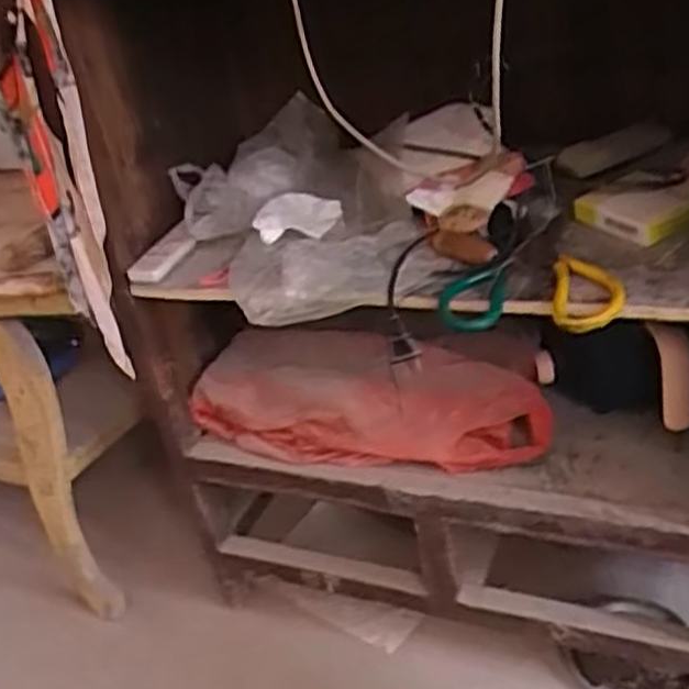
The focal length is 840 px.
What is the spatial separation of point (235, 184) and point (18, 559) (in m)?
0.764

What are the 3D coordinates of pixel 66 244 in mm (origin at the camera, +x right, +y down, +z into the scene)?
(-273, -98, 823)

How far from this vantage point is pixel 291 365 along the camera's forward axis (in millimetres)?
951

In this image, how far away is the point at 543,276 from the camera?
71.6cm

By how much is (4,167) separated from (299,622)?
855 mm

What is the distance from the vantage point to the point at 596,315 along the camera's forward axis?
645 millimetres

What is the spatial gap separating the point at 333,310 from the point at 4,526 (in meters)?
0.945

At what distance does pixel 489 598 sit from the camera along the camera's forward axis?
0.905 metres

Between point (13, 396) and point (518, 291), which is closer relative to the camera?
point (518, 291)

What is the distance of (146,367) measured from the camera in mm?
937

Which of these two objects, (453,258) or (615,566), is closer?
(453,258)

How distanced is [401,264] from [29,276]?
39.7 cm

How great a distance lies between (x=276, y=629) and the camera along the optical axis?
41.86 inches

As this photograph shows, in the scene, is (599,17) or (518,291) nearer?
(518,291)

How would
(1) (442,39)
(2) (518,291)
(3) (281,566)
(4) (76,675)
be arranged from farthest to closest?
(4) (76,675) > (3) (281,566) > (1) (442,39) > (2) (518,291)

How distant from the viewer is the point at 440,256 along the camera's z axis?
78.1 centimetres

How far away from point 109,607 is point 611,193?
2.744ft

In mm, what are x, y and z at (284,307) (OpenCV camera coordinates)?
(-54, -34, 756)

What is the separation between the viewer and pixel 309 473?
920 millimetres

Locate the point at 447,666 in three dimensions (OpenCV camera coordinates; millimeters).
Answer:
(116, 362, 958)

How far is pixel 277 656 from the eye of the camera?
1.016 meters

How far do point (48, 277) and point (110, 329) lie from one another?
8.6cm

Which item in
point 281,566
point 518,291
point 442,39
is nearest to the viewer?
point 518,291
